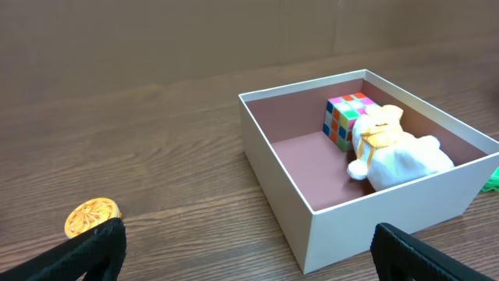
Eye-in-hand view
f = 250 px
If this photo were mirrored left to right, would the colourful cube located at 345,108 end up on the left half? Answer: yes
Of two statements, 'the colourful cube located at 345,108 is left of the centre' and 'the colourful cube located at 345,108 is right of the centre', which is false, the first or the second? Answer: the first
